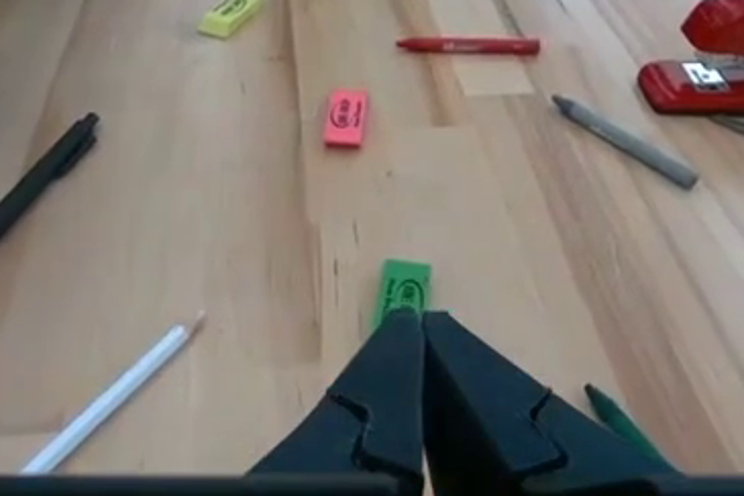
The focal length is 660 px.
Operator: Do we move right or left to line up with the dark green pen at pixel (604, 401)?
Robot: right
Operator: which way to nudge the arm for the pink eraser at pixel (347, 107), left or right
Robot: left
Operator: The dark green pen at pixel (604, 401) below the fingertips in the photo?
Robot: yep
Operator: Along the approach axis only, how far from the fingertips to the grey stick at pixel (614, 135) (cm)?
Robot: about 24.3 centimetres
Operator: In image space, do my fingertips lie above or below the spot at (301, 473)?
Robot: above
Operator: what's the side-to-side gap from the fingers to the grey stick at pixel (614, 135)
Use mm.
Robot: right: 121 millimetres
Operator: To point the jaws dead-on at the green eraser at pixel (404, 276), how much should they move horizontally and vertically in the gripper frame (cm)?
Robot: right: 0.7 centimetres, down: 6.2 centimetres
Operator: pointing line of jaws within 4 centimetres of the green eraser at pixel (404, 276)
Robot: nope
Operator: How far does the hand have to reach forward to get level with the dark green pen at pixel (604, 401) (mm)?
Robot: about 104 millimetres
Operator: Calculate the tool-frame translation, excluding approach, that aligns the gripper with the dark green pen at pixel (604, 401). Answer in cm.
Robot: right: 7.7 centimetres, down: 8.8 centimetres
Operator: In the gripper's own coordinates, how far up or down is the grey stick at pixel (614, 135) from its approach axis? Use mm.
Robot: down: 24 millimetres
